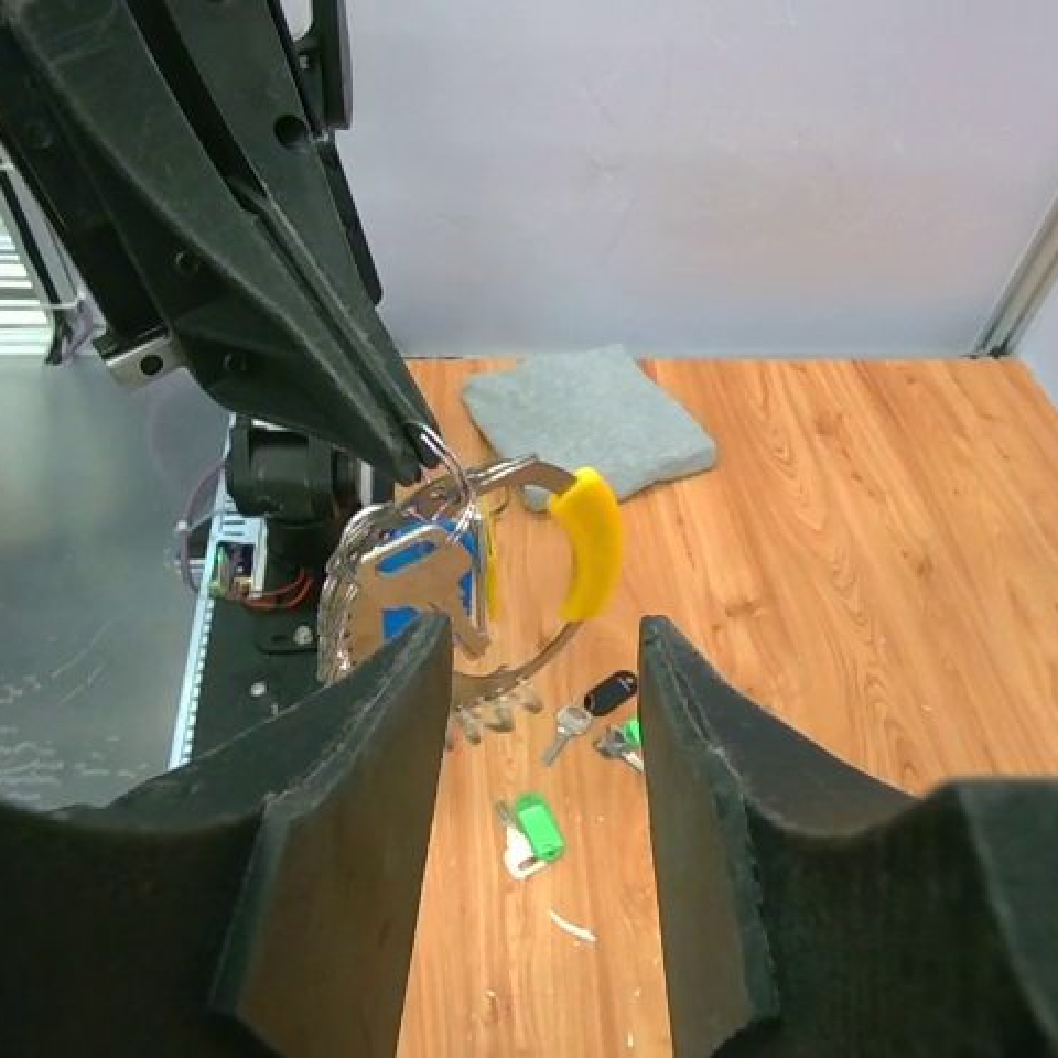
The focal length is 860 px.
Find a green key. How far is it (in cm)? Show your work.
Pixel: (534, 816)
Edge pixels: (523, 794), (555, 857)
Span in pixels = √((555 − 523)² + (857 − 794)²) = 71 px
True span ≈ 4.7 cm
Depth = focal length × true span / span in pixels = 860 × 4.7 / 71 = 56.9 cm
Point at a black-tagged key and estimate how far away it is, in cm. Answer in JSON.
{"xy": [618, 688], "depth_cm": 64.8}
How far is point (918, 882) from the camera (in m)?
0.038
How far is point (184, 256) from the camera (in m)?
0.206
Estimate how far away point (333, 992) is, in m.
0.078
